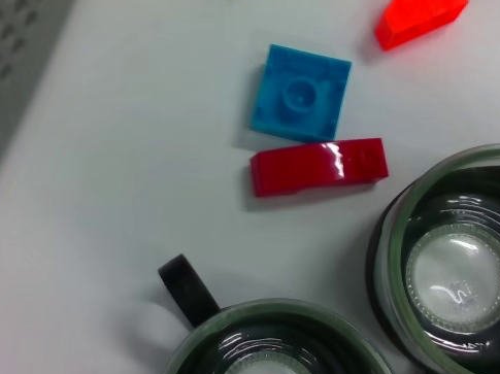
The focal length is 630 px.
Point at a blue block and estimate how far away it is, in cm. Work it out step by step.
Position in the image: (300, 93)
Edges: (289, 140), (309, 52)
Apparent span = sqrt((309 - 289)**2 + (140 - 52)**2) = 90 px
Actual span ~ 3.4 cm
Depth = focal length * actual span / apparent span = 630 * 3.4 / 90 = 23.8 cm
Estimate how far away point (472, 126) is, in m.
0.245
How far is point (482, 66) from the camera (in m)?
0.249
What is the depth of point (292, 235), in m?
0.240
